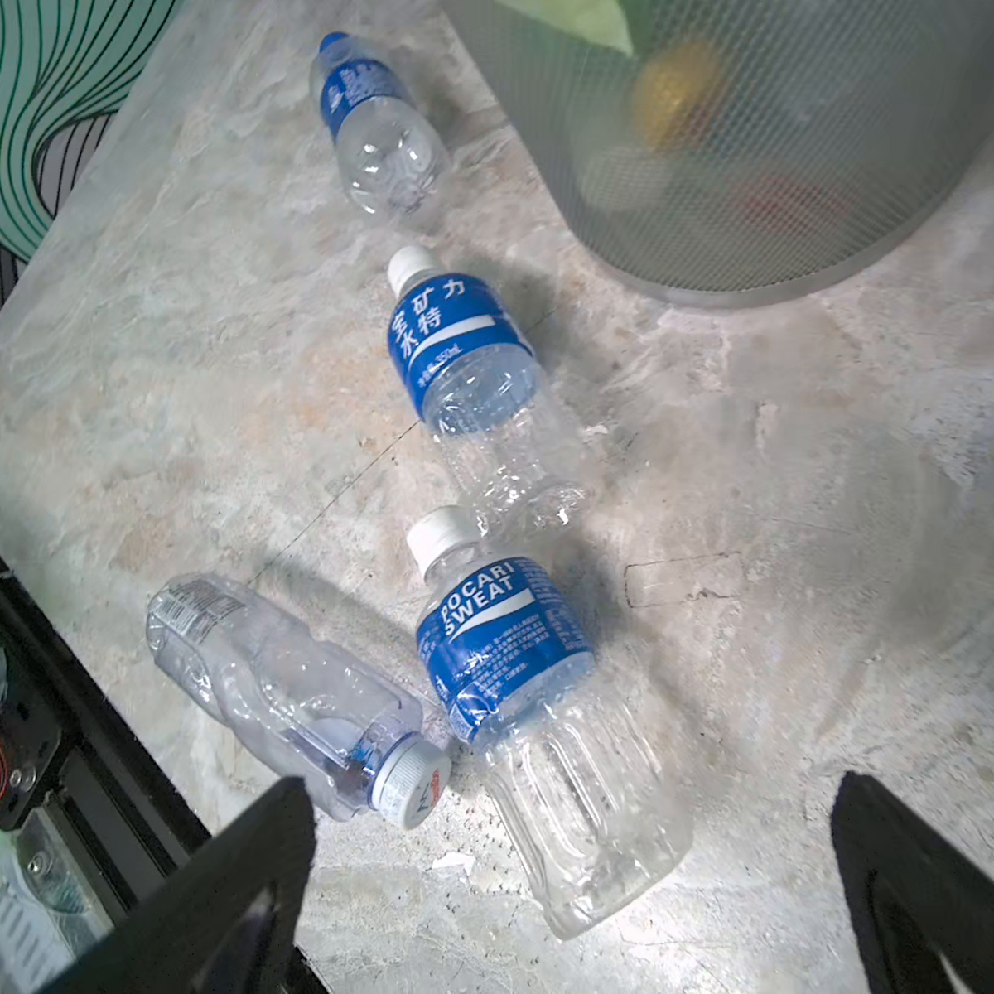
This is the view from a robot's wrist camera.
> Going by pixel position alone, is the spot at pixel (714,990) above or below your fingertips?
below
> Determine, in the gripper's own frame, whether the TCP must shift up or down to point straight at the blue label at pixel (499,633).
down
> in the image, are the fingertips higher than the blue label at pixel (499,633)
no
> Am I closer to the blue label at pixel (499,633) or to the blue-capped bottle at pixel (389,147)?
the blue label
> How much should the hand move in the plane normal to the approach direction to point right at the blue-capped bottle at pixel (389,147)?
9.2 cm to the left / 10.6 cm up
